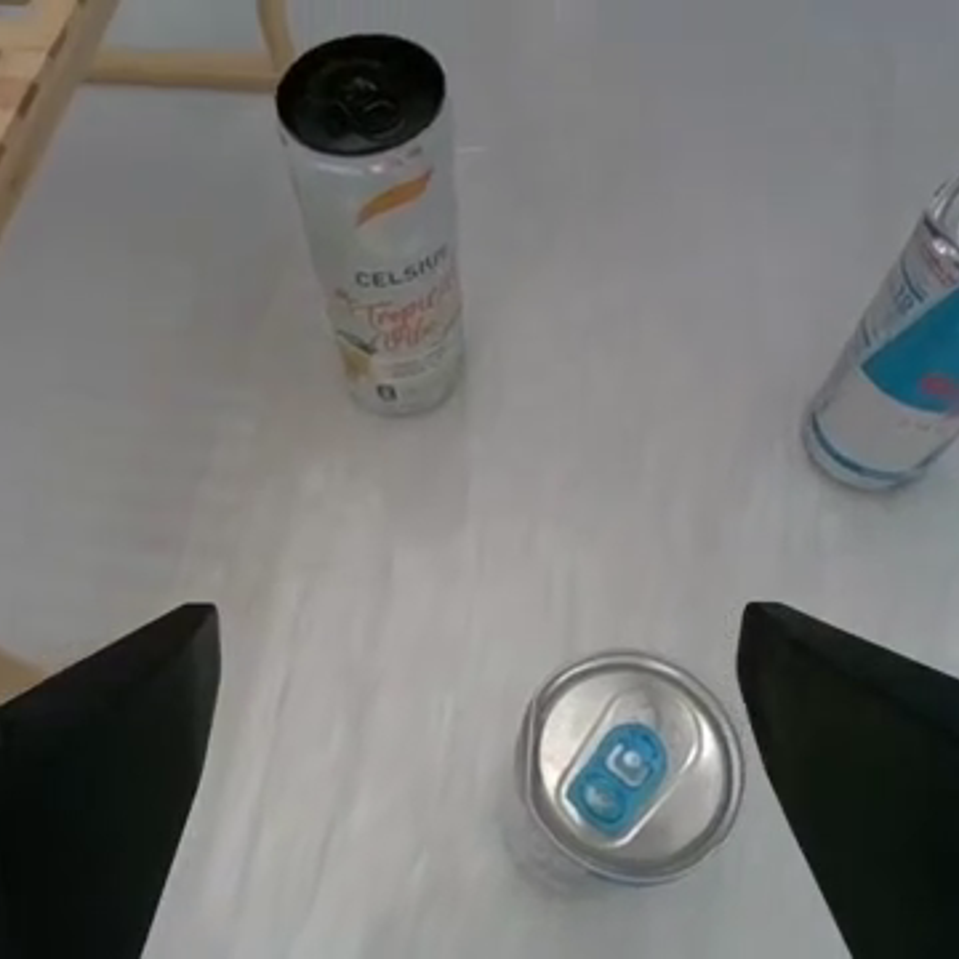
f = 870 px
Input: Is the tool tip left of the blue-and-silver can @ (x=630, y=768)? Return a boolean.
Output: True
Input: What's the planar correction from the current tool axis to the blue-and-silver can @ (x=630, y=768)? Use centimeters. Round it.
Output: Right by 4 centimetres and down by 7 centimetres.
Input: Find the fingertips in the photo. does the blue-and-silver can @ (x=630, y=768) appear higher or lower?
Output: Lower.
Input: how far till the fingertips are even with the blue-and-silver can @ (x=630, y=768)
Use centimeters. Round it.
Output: Approximately 7 centimetres.
